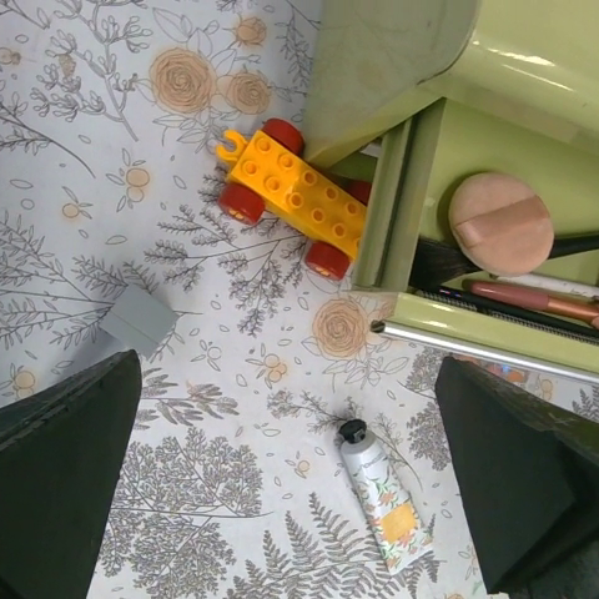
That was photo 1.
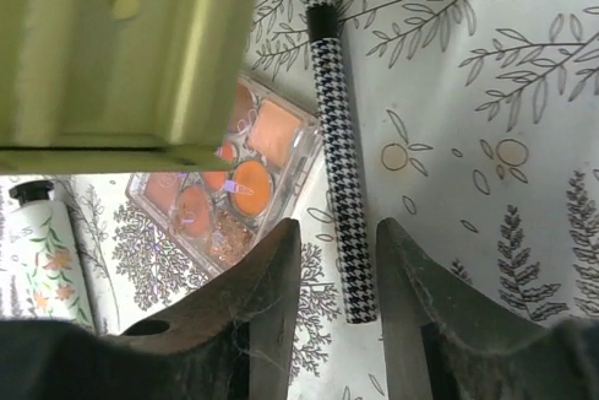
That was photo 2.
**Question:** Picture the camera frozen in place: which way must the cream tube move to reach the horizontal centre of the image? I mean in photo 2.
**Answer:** Right.

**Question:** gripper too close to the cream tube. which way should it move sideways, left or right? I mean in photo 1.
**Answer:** Left.

